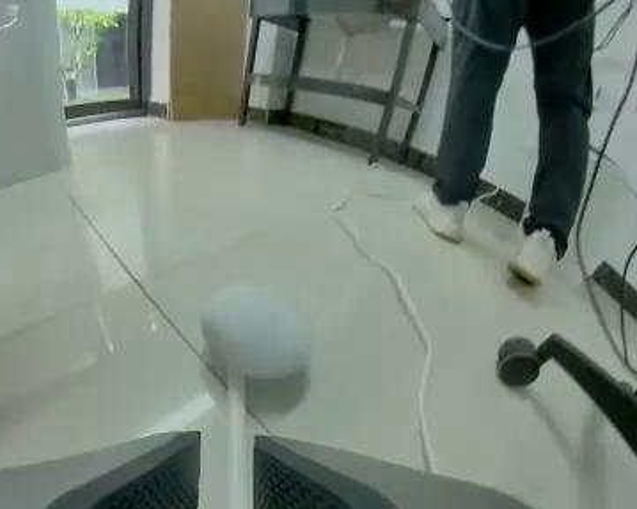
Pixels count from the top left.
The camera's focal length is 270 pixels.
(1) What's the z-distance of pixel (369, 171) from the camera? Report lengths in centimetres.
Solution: 121.9
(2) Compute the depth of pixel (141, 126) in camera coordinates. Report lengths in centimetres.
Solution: 129.0
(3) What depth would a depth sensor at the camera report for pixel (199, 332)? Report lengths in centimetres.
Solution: 26.5
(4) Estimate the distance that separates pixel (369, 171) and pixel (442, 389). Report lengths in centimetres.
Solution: 105.5
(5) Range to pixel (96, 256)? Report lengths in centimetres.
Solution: 31.4
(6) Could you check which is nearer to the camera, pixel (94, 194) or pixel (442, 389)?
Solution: pixel (442, 389)
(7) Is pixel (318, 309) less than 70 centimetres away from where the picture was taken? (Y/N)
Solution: Y
